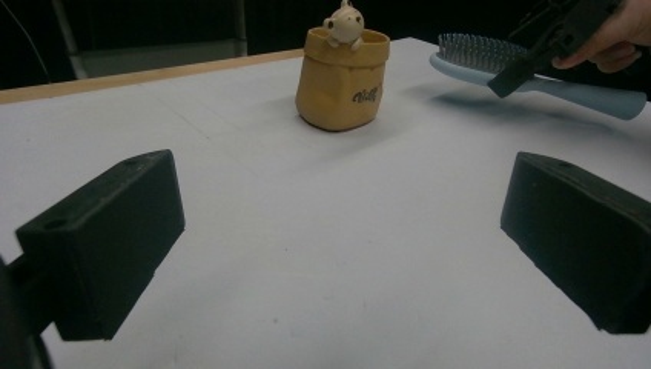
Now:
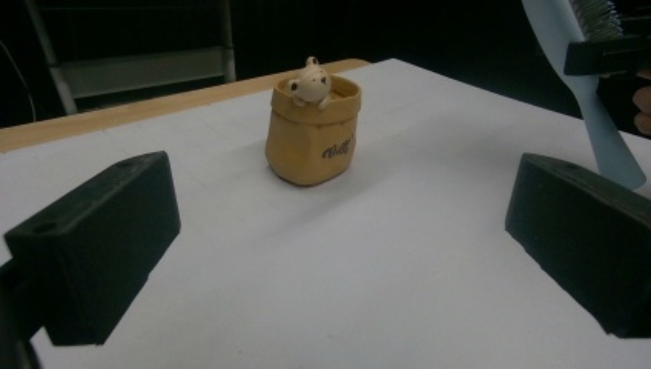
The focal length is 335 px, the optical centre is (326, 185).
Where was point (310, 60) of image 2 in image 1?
[345, 2]
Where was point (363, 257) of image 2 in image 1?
[394, 186]
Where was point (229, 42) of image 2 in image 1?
[243, 35]
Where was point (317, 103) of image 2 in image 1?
[350, 44]
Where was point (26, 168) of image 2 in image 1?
[72, 110]
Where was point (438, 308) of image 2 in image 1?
[469, 226]
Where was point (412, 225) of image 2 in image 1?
[439, 164]
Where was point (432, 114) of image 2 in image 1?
[451, 82]
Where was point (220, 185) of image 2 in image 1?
[253, 128]
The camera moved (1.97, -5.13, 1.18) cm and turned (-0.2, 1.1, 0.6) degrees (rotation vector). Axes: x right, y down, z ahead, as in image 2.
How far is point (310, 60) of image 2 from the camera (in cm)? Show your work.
Match in image 1: (345, 2)
Lens distortion: small
Without the rotation = (345, 2) rotated by (0.2, -1.1, -0.6) degrees = (337, 0)
Disparity in y = 0 - 60 = -60 px
Pixels from centre = 0 - 185 = -185 px
Depth = (focal length × move down - pixels from centre × move ahead) / disparity = (335 × (-5.13) - (-185) × 1.18) / (-60) = (-1718.55 - (-218.3)) / (-60) = -1500.25 / (-60) = 25.0 cm
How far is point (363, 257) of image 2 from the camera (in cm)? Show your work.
Match in image 1: (394, 186)
Lens distortion: small
Without the rotation = (394, 186) rotated by (0.2, -1.1, -0.6) degrees = (387, 184)
Disparity in y = 184 - 257 = -73 px
Pixels from centre = 184 - 185 = -1 px
Depth = (focal length × move down - pixels from centre × move ahead) / disparity = (335 × (-5.13) - (-1) × 1.18) / (-73) = (-1718.55 - (-1.18)) / (-73) = -1717.37 / (-73) = 23.5 cm
